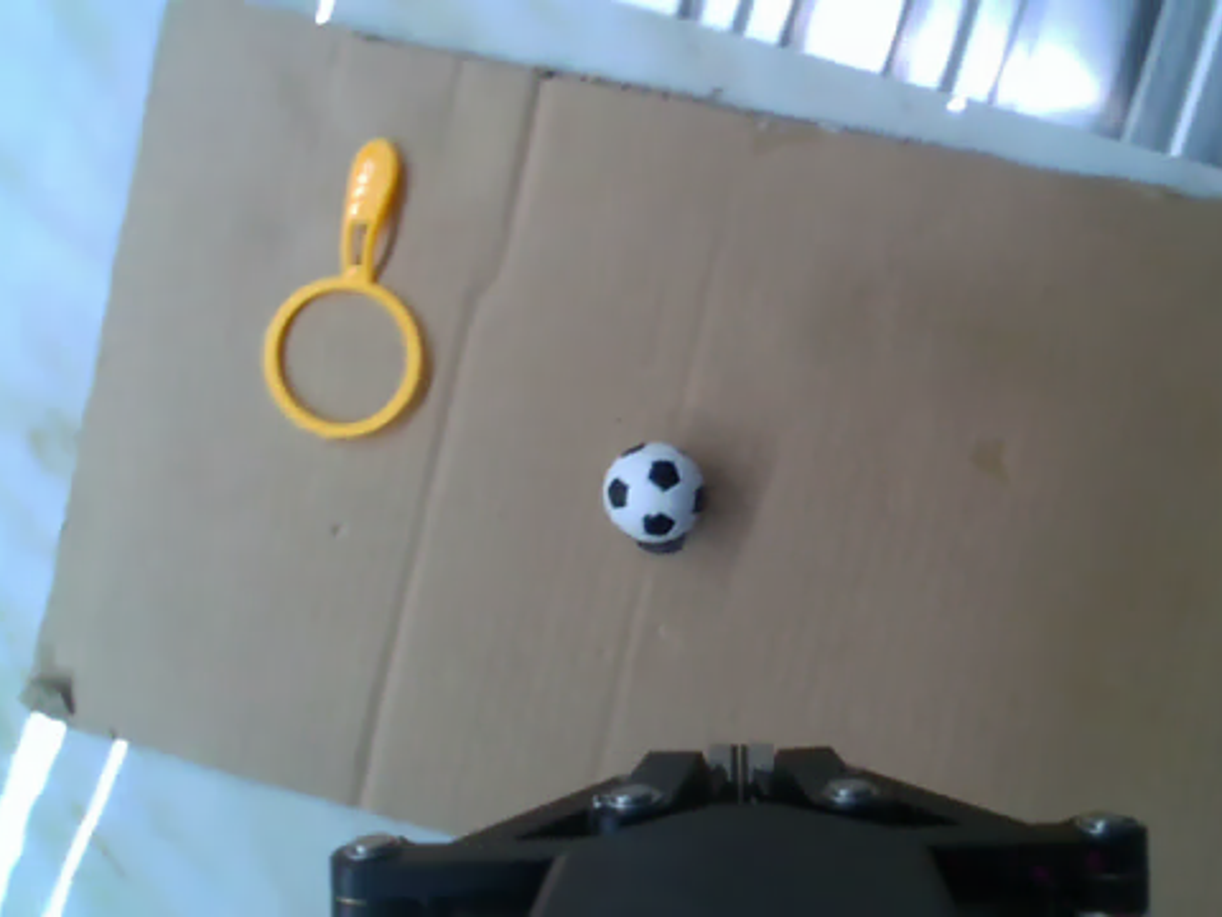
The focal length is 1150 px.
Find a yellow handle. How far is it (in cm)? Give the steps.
Pixel: (378, 169)
Edges: (349, 277), (384, 139)
Size in pixels = √((384 − 349)² + (277 − 139)²) = 142 px
Real size ≈ 5.3 cm
Distance from the camera = focal length × real size / size in pixels = 1150 × 5.3 / 142 = 42.9 cm
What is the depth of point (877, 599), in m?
0.412
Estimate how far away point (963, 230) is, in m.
0.409
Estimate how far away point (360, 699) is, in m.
0.433
